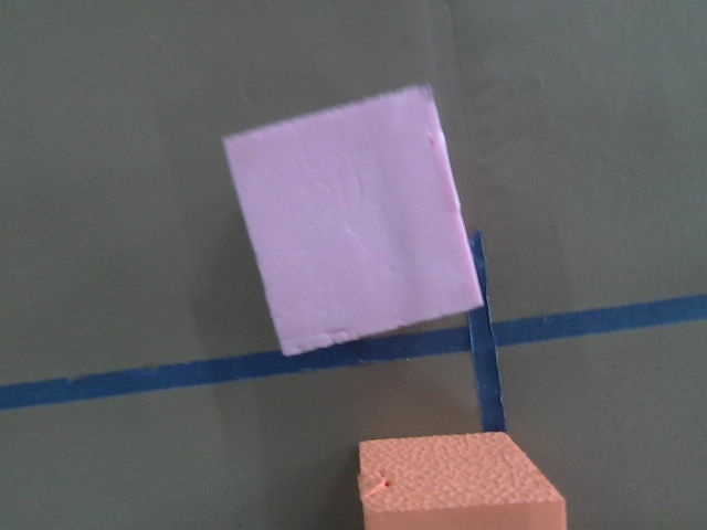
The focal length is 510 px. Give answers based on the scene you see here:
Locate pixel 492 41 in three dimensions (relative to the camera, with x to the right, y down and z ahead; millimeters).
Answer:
(55, -89, 202)

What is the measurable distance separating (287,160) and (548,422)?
0.478 ft

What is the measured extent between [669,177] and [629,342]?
0.223 ft

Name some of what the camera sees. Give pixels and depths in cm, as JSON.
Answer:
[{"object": "pink block", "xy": [354, 233], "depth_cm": 14.7}]

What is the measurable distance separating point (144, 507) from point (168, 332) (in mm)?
73

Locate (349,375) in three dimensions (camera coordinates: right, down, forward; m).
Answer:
(-0.002, 0.044, 0.206)

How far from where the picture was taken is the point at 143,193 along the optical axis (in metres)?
0.205

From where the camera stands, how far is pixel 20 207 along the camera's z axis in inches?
8.08

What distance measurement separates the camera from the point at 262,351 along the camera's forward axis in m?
0.206

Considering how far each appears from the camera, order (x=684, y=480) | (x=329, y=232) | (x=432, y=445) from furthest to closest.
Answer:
1. (x=684, y=480)
2. (x=432, y=445)
3. (x=329, y=232)

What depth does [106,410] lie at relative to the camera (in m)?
0.207

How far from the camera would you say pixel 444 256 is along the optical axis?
14.7 cm

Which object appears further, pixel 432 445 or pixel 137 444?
pixel 137 444

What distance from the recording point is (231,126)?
20.4 cm

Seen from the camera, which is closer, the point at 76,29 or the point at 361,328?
the point at 361,328

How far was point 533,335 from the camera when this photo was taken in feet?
0.666

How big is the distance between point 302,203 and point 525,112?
0.109m

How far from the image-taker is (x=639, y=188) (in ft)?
0.666
